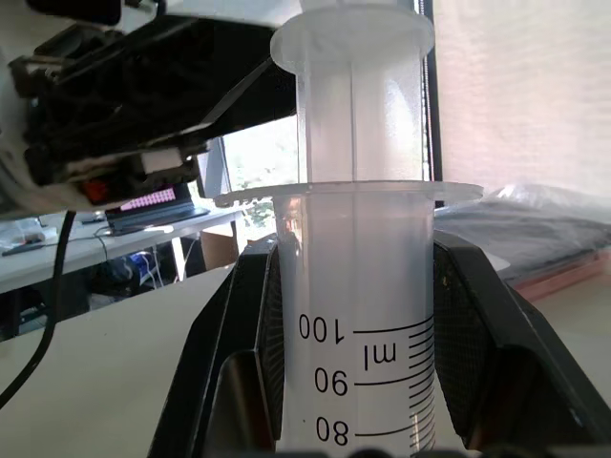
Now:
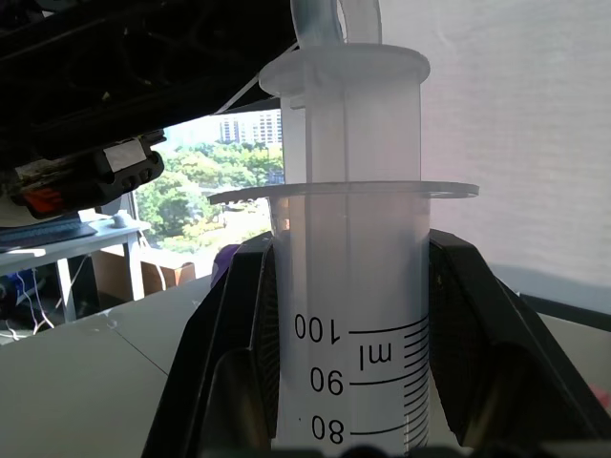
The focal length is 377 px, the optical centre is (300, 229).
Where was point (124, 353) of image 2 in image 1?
hidden
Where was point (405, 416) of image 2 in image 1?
moved
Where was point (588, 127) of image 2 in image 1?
out of view
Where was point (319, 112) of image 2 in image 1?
moved
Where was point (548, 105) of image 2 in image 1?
out of view
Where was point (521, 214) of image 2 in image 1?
out of view
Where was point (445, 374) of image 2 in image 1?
on the gripper
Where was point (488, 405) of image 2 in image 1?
on the gripper
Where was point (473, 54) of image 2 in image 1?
out of view
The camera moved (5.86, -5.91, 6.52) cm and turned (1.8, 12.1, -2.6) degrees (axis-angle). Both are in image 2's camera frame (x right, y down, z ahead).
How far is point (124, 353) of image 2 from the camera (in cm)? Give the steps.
Same point in image 1: hidden, so can't triangulate
Estimated depth ≈ 48.3 cm
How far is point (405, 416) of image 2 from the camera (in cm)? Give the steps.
Same point in image 1: it moved, so can't triangulate
Estimated depth ≈ 8.0 cm
